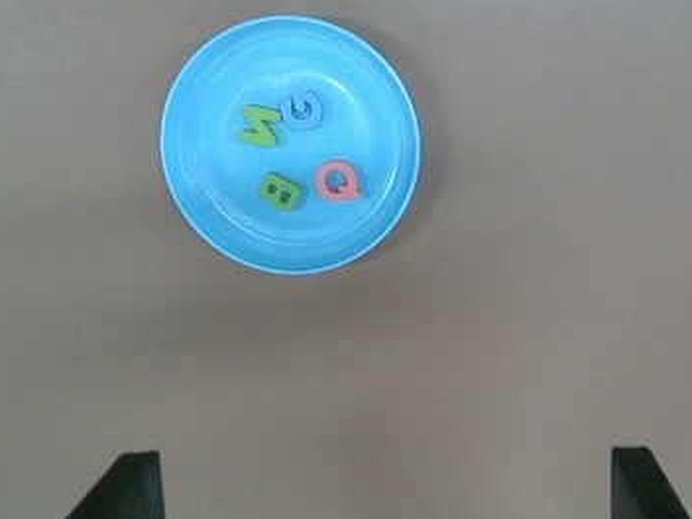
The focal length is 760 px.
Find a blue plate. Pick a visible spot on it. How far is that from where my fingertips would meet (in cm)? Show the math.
Where the fingertips would meet: pixel (387, 463), depth ≈ 16.4 cm
Blue plate: pixel (289, 128), depth ≈ 59.6 cm
Ahead = object depth - fingertip depth = 59.6 - 16.4 = 43.2 cm
Right of the fingertips ≈ -10.4 cm
Down from the fingertips ≈ -10.5 cm
Distance = √(ahead² + right² + down²) = √(43.2² + (-10.4)² + (-10.5)²) = 45.7 cm
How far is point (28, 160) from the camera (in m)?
0.611
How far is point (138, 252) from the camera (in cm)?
62.4
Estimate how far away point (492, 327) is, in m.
0.627
